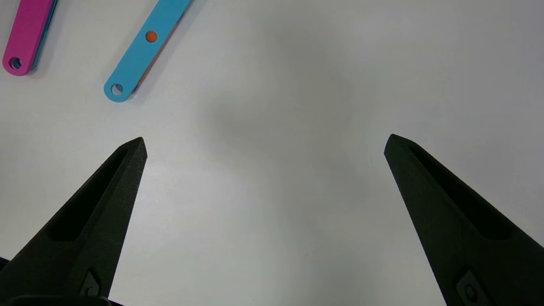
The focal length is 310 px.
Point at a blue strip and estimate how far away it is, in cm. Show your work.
Position in the image: (164, 18)
Opposite edges: (139, 31), (162, 46)
Span in pixels = √((162 − 139)² + (46 − 31)²) = 27 px
Physical span ≈ 2.2 cm
Depth = focal length × physical span ÷ span in pixels = 310 × 2.2 ÷ 27 = 25.3 cm
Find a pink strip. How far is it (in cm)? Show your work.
Position in the image: (30, 9)
Opposite edges: (14, 22), (43, 31)
Span in pixels = √((43 − 14)² + (31 − 22)²) = 30 px
Physical span ≈ 2.2 cm
Depth = focal length × physical span ÷ span in pixels = 310 × 2.2 ÷ 30 = 22.7 cm
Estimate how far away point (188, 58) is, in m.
0.263
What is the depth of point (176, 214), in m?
0.277
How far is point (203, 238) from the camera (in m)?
0.282
